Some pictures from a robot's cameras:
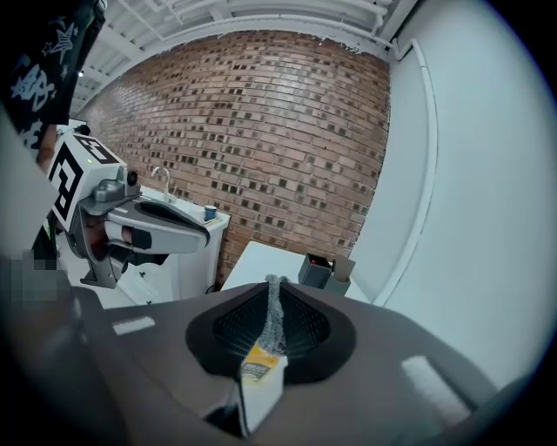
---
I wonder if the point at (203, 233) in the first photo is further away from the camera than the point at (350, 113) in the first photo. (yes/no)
No
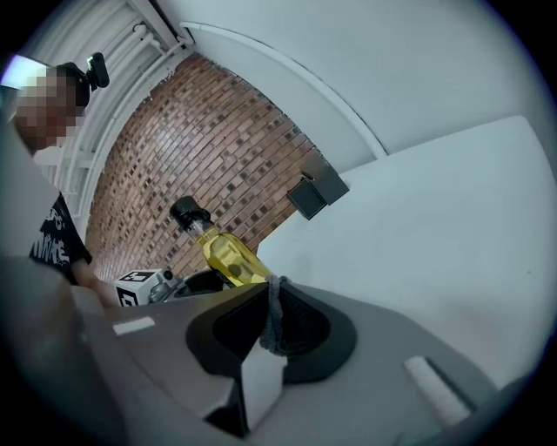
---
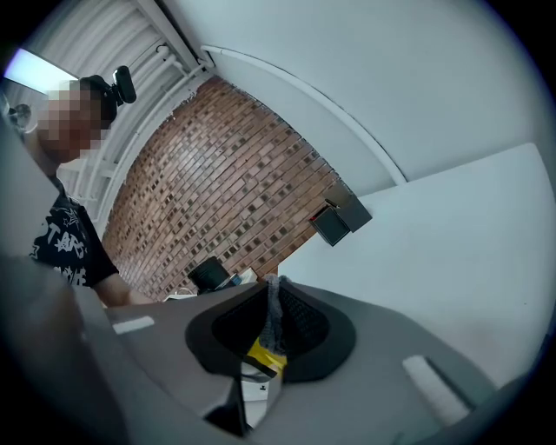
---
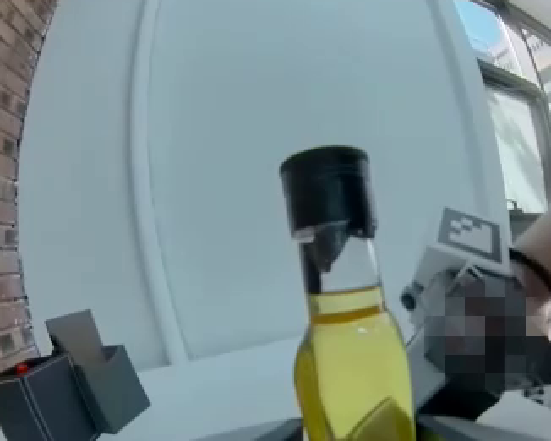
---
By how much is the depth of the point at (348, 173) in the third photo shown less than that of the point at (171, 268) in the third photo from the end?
20.3 centimetres
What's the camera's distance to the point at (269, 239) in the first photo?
Approximately 81.1 centimetres
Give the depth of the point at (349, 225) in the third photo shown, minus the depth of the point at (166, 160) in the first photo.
-38.7 centimetres
